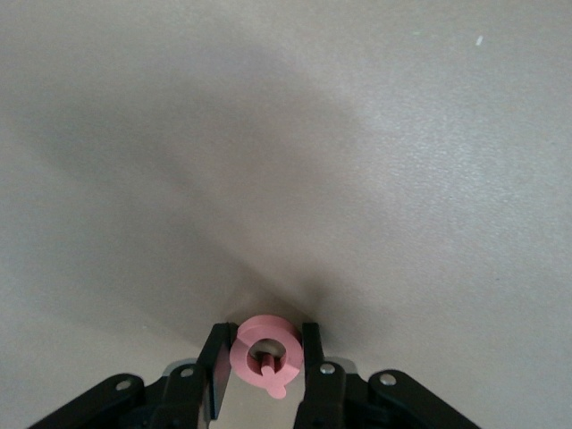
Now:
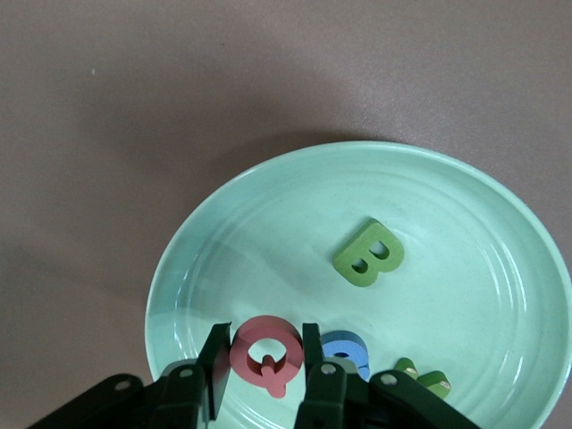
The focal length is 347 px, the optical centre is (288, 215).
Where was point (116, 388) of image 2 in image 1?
on the gripper
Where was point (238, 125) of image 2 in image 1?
out of view
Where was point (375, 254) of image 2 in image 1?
out of view
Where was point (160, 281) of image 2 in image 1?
out of view
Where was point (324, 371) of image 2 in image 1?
on the gripper
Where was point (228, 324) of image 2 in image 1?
on the gripper
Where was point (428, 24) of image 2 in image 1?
out of view
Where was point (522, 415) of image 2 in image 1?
out of view
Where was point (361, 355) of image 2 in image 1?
out of view
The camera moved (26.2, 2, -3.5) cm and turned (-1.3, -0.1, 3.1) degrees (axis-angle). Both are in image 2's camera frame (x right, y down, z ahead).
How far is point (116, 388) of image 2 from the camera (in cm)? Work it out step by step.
Match in image 1: it moves with the camera, so can't triangulate
Depth by eye ≈ 10.5 cm
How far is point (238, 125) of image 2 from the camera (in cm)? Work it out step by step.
Match in image 1: out of view, so can't triangulate
Depth by eye ≈ 16.1 cm
